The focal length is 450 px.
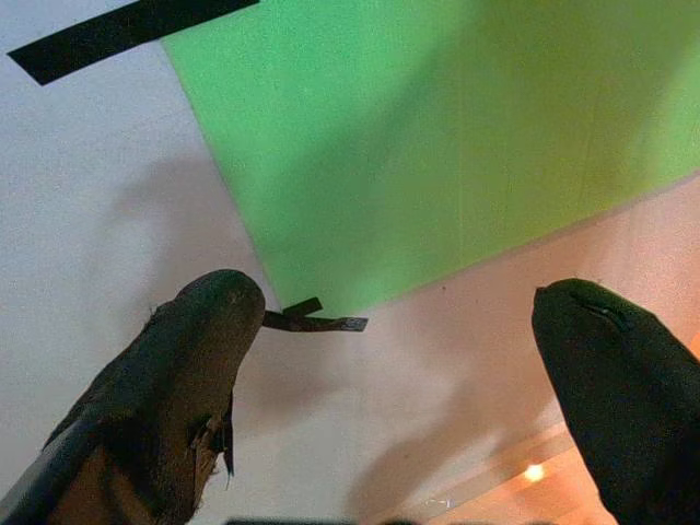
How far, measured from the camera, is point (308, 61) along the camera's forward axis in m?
0.253

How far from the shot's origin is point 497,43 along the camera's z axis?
285 millimetres

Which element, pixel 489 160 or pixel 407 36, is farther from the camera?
pixel 489 160

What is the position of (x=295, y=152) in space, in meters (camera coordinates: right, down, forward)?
(-0.037, -0.069, 0.281)

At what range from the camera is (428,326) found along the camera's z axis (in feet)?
1.413

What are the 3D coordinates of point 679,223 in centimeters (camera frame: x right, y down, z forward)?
(34.8, -4.1, 47.7)

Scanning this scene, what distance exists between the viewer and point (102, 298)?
0.292 meters

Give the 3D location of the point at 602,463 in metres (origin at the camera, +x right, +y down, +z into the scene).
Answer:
(0.040, 0.033, 0.072)

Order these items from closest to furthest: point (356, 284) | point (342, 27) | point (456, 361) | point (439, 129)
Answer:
point (342, 27) → point (439, 129) → point (356, 284) → point (456, 361)

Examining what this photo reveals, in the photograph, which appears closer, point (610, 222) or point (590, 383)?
point (590, 383)

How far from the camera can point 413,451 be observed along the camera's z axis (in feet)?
1.905

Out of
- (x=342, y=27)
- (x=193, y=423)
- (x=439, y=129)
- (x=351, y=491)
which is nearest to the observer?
(x=193, y=423)

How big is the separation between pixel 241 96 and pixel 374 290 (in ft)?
0.620

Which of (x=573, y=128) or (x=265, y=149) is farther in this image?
(x=573, y=128)

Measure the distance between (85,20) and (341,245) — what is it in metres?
0.200

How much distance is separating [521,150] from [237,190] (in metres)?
0.214

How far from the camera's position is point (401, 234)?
13.78 inches

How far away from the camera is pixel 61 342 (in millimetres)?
301

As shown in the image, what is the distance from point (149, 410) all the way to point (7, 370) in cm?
32.0

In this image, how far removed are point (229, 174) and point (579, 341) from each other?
9.26 inches

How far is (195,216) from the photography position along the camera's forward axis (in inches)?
11.11

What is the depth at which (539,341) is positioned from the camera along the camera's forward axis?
0.322 feet

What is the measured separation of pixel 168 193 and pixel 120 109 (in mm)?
53
